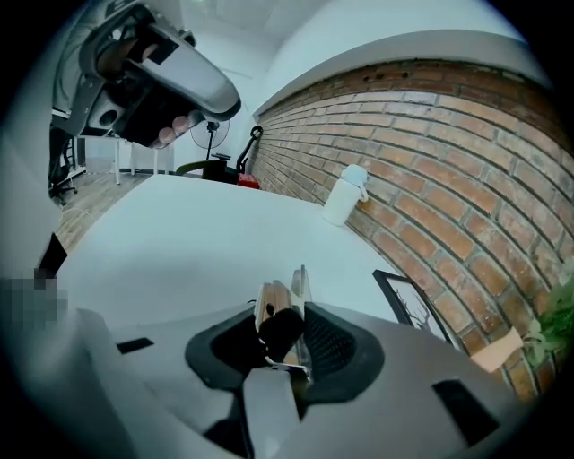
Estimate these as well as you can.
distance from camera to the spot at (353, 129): 0.426 m
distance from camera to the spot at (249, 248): 0.185 m
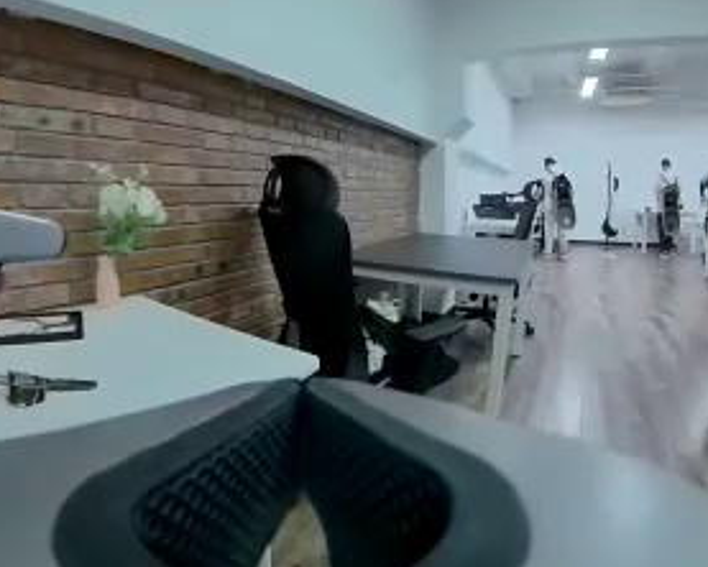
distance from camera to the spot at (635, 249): 4.716 m
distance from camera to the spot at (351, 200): 1.934 m
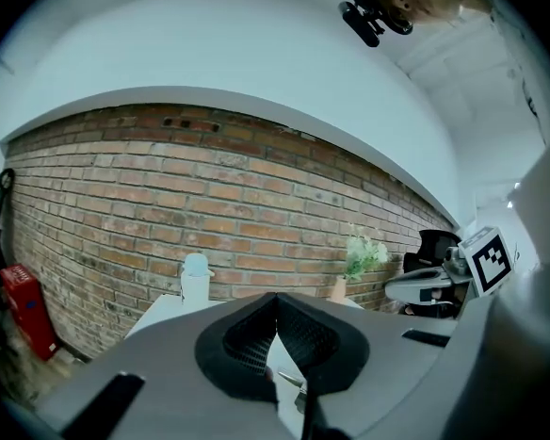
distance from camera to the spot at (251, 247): 0.487 m
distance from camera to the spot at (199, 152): 0.436 m
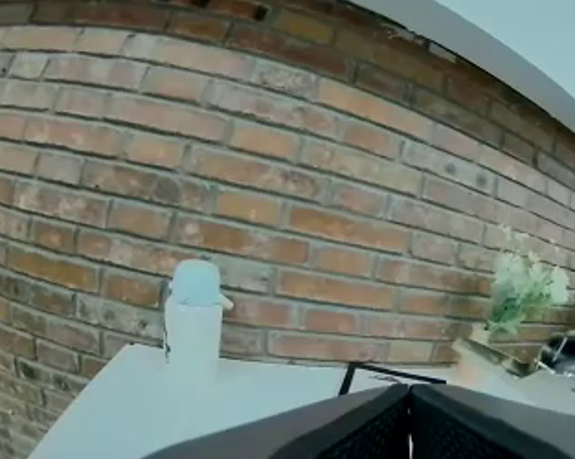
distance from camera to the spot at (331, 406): 0.080 m
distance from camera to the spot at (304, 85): 0.482 m
